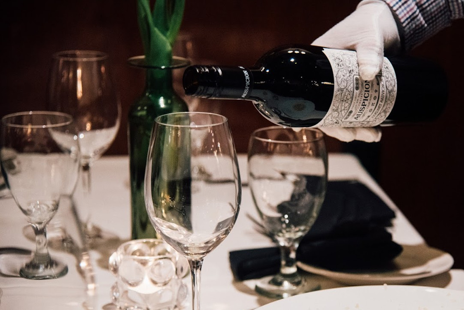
> Measure the empty wine glass at 86,110 for me, longest side. Use a full sentence.
Measured along its longest side, the empty wine glass at 86,110 is about 8.8in.
> Measure longest side of the green glass vase at 141,133. Use a full sentence.
Along its longest axis, the green glass vase at 141,133 measures 7.6in.
> Planning a pinch grasp on the green glass vase at 141,133: how wide is it? Use a full sentence.
To grasp the green glass vase at 141,133, the gripper must open about 2.6in.
> Need the wine bottle at 326,88's length. Use a full sentence.
The actual length of the wine bottle at 326,88 is close to 10.7in.
> How long would the white dinner plate at 396,270 be if I held it up to a ruler? Use a full sentence.
From one end to the other, the white dinner plate at 396,270 is roughly 6.7in.
> Between the black cloth napkin at 332,236 and the empty wine glass at 86,110, how far is it? Use a full sentence.
As the crow flies, the empty wine glass at 86,110 to the black cloth napkin at 332,236 is 13.2in.
> 2.5in wide hole, the wine bottle at 326,88 pass or not
Write 1 for yes and 0 for no.
0
